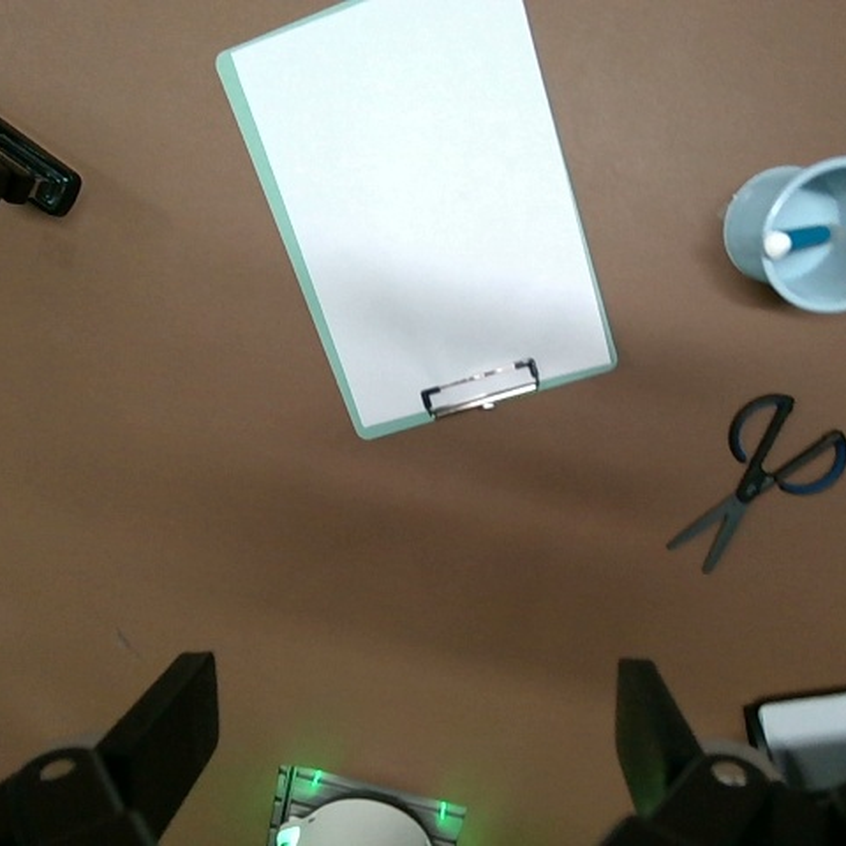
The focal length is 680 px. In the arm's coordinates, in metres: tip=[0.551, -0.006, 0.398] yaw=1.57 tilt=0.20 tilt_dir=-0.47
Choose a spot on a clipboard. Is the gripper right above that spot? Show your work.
Clipboard: at (395, 118)
Going straight down, the gripper lands at: (492, 358)
Offset right in the picture: about -0.070 m
Offset up in the picture: about 0.178 m
Picture right, in the arm's axes = (cos(yaw), sin(yaw)) = (cos(1.57), sin(1.57)) = (0.001, 1.000)
Picture up, in the arm's axes = (-sin(yaw), cos(yaw)) = (-1.000, 0.001)
Move = offset right * picture right + offset up * picture up = -0.070 * (0.001, 1.000) + 0.178 * (-1.000, 0.001) = (-0.178, -0.070) m
Goal = tip + move = (0.551, -0.006) + (-0.178, -0.070) = (0.373, -0.076) m
Length of the move = sqrt((-0.178)^2 + (-0.070)^2) = 0.191 m
Lined up (within 0.02 m)? 0.191 >= 0.02, so no
